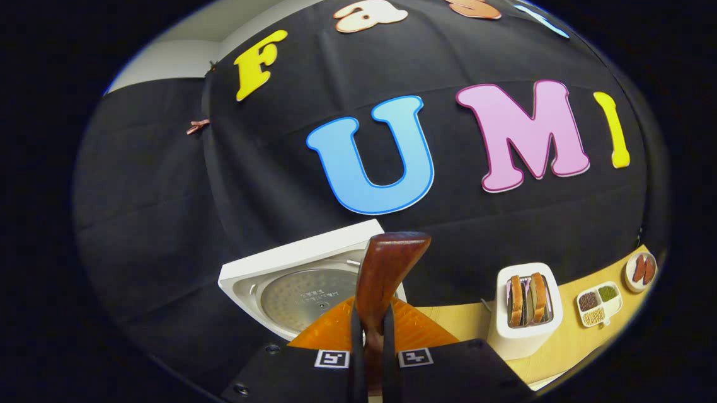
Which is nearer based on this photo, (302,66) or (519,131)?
(519,131)

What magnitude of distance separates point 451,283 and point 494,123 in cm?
51.9

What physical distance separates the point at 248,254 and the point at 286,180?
1.131 feet

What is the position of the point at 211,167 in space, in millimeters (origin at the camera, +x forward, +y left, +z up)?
(593, 545, 142)

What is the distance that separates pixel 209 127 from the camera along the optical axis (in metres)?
0.574

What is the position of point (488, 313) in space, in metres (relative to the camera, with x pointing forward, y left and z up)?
(0.378, -0.344, -0.341)

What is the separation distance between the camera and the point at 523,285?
23.8cm

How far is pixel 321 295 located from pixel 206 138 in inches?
29.98

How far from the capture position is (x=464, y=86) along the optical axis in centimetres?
37.2

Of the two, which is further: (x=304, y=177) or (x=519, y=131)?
(x=304, y=177)

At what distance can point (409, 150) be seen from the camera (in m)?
0.471

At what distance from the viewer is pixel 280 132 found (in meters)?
0.555

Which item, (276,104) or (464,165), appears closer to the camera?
(464,165)

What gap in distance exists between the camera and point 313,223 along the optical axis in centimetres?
58.7

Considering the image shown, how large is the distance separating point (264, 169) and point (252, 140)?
123 mm

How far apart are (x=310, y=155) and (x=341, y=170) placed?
0.341 feet

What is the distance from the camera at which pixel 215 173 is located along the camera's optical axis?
0.595 metres

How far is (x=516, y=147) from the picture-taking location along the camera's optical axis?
14.35 inches

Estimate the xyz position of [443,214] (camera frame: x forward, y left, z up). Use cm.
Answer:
(48.4, -21.6, -3.7)

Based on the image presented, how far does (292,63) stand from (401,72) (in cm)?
36.6

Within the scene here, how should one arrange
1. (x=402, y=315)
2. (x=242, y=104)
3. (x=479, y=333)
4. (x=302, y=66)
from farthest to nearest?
1. (x=242, y=104)
2. (x=302, y=66)
3. (x=479, y=333)
4. (x=402, y=315)

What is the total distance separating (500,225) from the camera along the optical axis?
1.407 feet

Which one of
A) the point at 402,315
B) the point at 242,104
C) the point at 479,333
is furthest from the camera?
the point at 242,104
